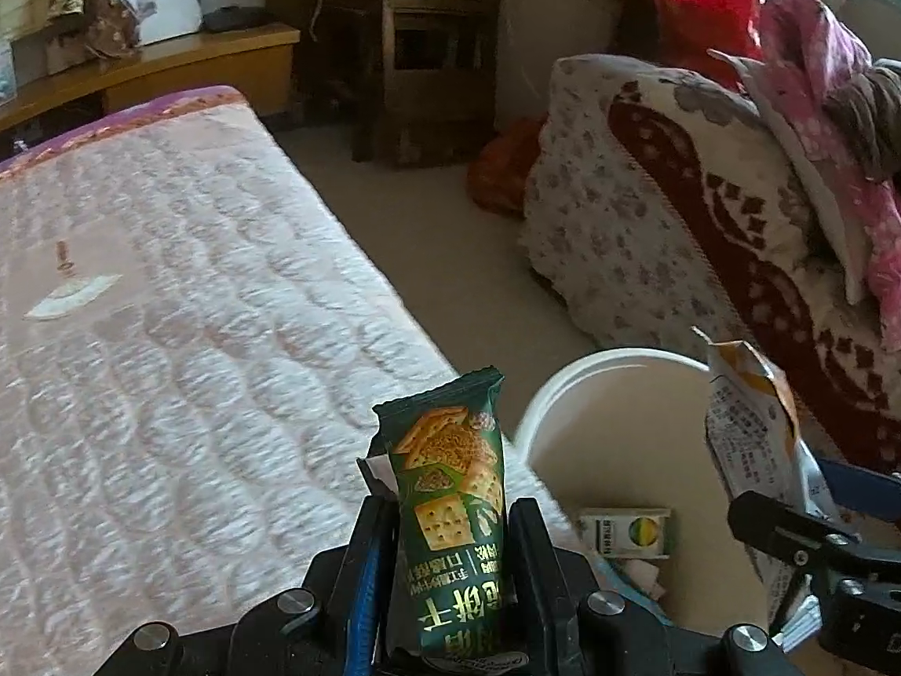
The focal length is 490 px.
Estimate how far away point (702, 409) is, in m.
0.40
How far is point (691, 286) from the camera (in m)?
0.61
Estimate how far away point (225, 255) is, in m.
0.27
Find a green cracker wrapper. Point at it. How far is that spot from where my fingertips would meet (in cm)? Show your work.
Where the fingertips would meet: at (446, 525), depth ≈ 13.1 cm
Green cracker wrapper: at (439, 439), depth ≈ 10.6 cm
Ahead = object depth - fingertip depth = 10.6 - 13.1 = -2.5 cm
Right of the fingertips ≈ -0.1 cm
Down from the fingertips ≈ -2.6 cm
Straight-line distance = √(ahead² + right² + down²) = √((-2.5)² + (-0.1)² + (-2.6)²) = 3.6 cm
